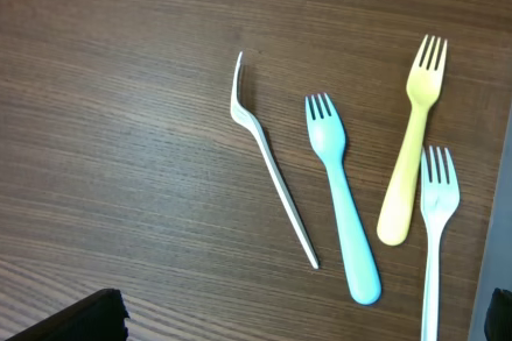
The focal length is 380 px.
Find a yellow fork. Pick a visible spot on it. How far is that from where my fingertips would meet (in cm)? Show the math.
Where the fingertips would meet: at (303, 308), depth: about 9.5 cm
Yellow fork: at (427, 70), depth: about 28.7 cm
Forward = object depth - fingertip depth = 28.7 - 9.5 = 19.2 cm
Right of the fingertips: about 9.2 cm
Down from the fingertips: about -11.3 cm
Total distance = sqrt(forward^2 + right^2 + down^2) = sqrt(19.2^2 + 9.2^2 + (-11.3)^2) = 24.1 cm
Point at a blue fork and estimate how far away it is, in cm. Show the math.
Pixel: (323, 120)
Opposite edges: (317, 96), (371, 302)
Size in pixels = sqrt((371 - 317)^2 + (302 - 96)^2) = 213 px
Real size: about 15.5 cm
Depth = focal length * real size / size in pixels = 380 * 15.5 / 213 = 27.7 cm
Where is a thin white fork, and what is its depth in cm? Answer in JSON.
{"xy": [440, 189], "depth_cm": 26.5}
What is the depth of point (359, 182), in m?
0.279
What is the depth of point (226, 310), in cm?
26.6
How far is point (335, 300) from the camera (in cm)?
26.6
